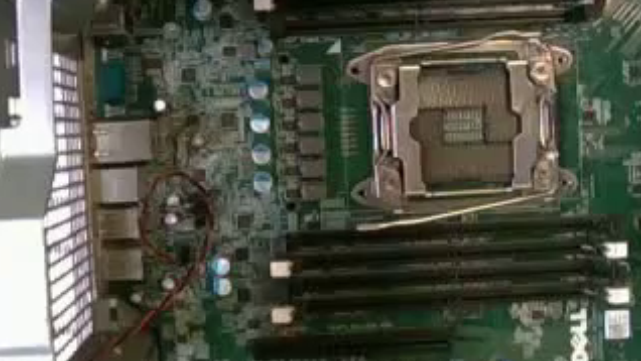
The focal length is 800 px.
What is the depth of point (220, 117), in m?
0.358
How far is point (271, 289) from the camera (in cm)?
35.3
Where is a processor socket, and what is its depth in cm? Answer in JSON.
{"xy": [464, 109], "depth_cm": 35.6}
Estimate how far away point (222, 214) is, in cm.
35.9
